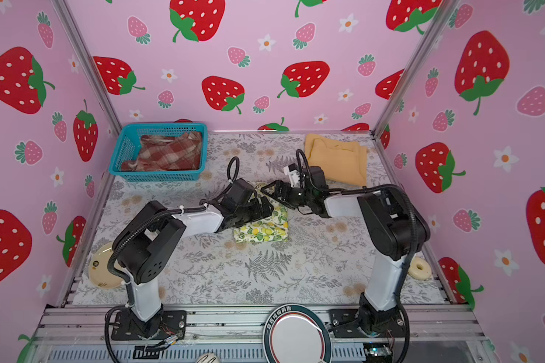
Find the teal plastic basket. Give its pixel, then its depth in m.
(129, 141), 1.134 m
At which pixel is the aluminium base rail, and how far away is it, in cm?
(68, 334), 74.2 cm
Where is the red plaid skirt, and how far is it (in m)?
(179, 152), 1.107 m
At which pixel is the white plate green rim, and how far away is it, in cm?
(293, 332), 74.0 cm
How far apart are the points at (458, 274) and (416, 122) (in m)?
0.530
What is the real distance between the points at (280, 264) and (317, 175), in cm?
31.4
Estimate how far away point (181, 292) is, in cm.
81.5
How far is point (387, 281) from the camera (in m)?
0.586
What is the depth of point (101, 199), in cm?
106.5
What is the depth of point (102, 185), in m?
1.113
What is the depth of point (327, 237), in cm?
92.5
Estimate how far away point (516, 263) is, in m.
0.652
